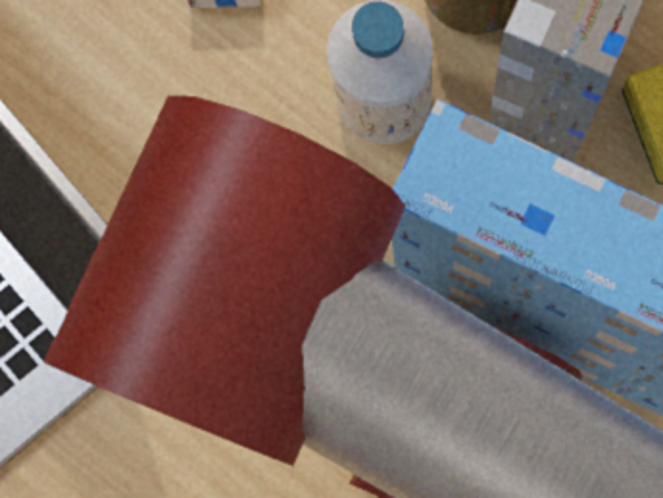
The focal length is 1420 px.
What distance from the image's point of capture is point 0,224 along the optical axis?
0.927 m

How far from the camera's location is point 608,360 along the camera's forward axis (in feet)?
2.635

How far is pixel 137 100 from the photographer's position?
97.5 cm

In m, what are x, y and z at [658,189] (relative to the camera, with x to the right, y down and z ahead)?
(0.220, -0.041, 0.942)

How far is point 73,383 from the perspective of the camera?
36.67 inches

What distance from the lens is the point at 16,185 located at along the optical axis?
0.823 meters

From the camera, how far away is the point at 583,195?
0.661 meters

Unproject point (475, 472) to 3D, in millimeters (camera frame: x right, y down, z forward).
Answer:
(53, 83, 523)

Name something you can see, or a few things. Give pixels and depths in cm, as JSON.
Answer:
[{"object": "bottle", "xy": [381, 70], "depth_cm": 84.1}]

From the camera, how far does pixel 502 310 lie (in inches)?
32.02

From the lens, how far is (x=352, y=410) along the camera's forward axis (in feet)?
1.707
